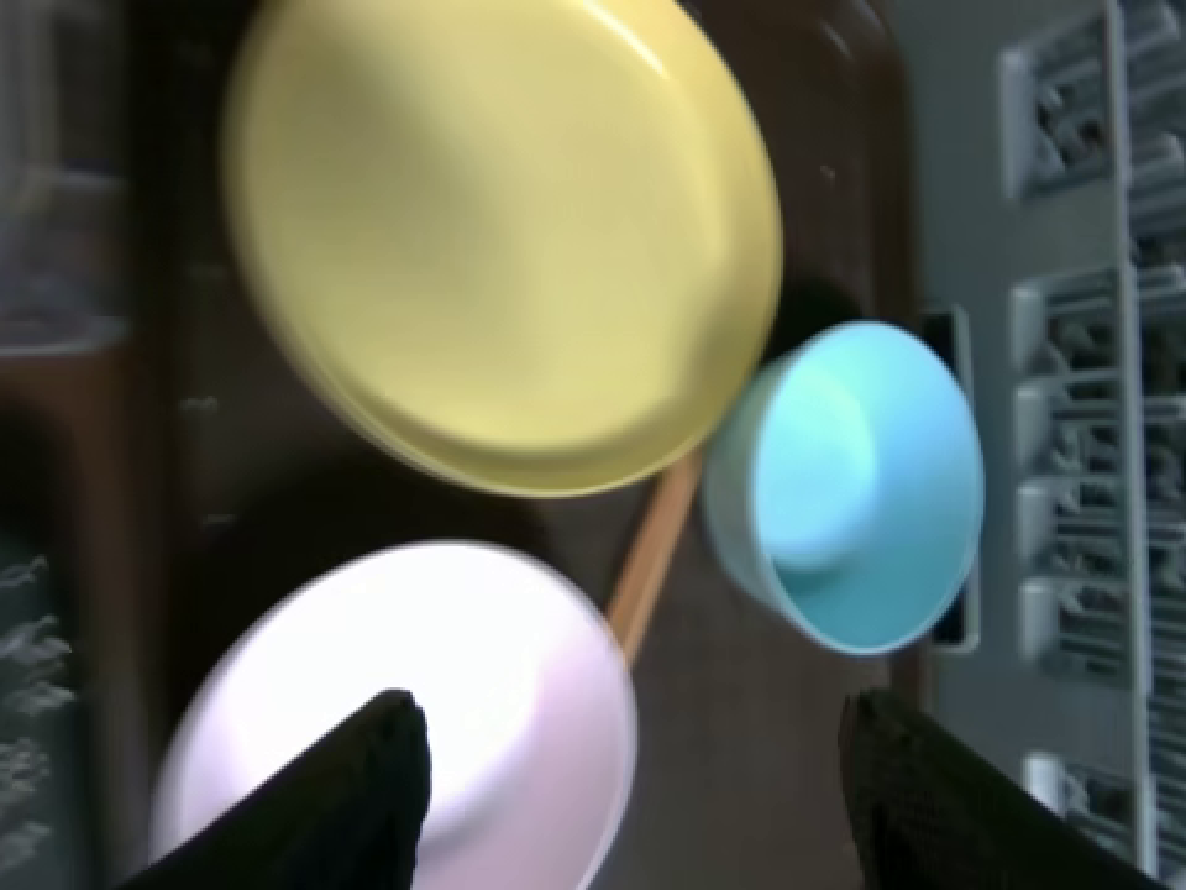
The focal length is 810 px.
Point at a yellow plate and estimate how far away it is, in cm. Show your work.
Location: (505, 189)
Endpoints: (238, 248), (779, 248)
Size in the image = 779 - 238 = 541 px
Real size ≈ 18.5 cm
Distance = focal length * real size / size in the image = 810 * 18.5 / 541 = 27.7 cm
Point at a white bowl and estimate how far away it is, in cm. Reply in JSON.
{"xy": [450, 619], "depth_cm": 24.9}
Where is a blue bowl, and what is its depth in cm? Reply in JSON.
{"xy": [846, 466], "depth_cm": 34.2}
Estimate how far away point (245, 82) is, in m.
0.207
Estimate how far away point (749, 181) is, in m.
0.301
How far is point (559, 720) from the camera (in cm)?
25.5
